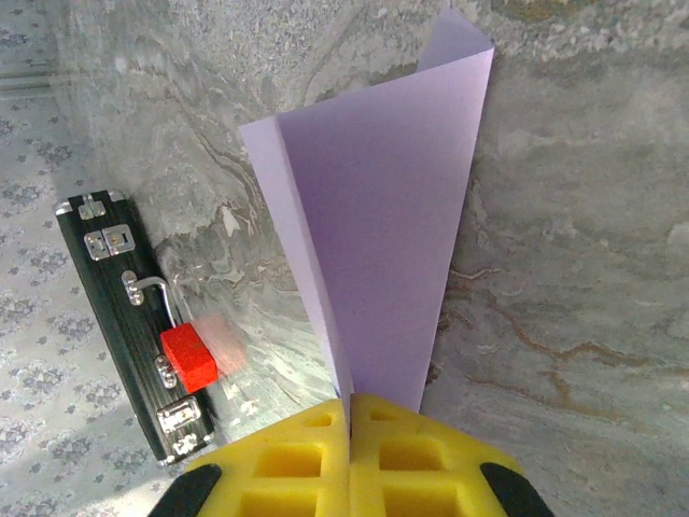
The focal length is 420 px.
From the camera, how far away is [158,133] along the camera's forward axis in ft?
0.98

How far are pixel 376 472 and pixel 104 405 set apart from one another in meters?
0.74

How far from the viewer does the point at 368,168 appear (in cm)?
10.5

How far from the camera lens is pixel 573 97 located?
0.263 feet

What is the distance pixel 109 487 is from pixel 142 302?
40.7 centimetres

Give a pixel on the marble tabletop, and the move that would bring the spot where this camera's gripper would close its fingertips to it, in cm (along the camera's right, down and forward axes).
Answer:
(560, 269), offset (4.7, -3.3, 0.0)

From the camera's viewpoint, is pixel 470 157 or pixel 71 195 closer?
pixel 470 157

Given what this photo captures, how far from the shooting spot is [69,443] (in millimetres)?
631

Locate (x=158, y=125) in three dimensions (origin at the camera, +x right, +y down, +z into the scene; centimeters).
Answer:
(-13.1, -9.4, 29.3)

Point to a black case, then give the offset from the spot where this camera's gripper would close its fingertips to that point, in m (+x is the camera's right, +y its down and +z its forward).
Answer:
(129,323), offset (-0.221, 0.030, 0.332)

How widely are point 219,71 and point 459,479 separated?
19.3 centimetres

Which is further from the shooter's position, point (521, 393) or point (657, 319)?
point (521, 393)

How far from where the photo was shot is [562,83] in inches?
3.17

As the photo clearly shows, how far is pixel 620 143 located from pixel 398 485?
0.231 ft

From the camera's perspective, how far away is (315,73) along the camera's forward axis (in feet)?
0.45

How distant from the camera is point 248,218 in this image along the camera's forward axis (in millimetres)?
222

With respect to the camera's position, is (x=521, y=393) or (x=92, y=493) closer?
(x=521, y=393)

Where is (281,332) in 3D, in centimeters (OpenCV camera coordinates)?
(-3.6, 4.1, 23.7)

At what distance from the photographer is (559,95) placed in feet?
0.27
